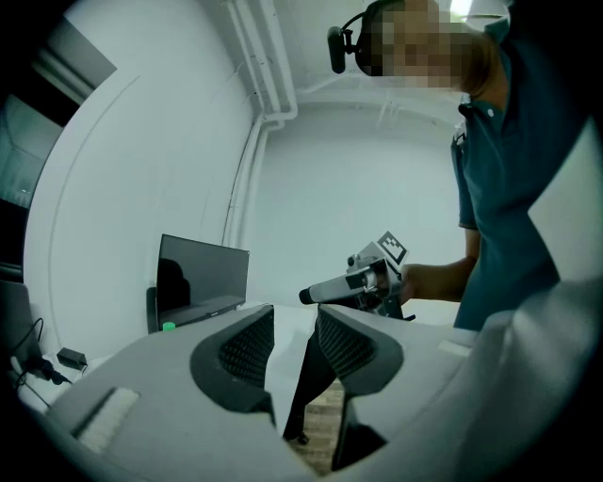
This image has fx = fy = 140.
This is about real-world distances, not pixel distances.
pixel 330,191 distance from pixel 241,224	0.898m
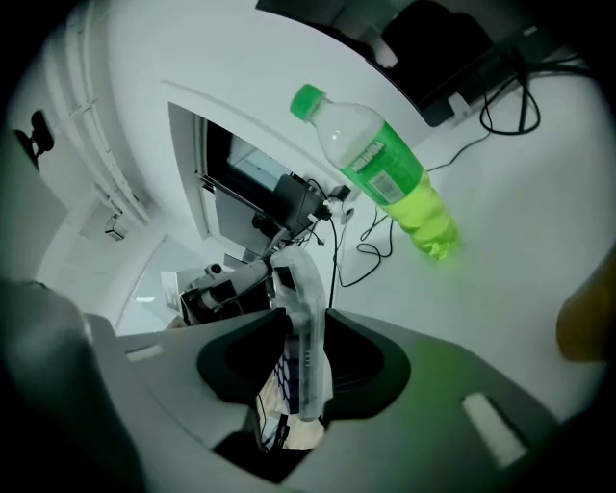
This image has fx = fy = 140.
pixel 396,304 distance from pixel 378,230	0.164m
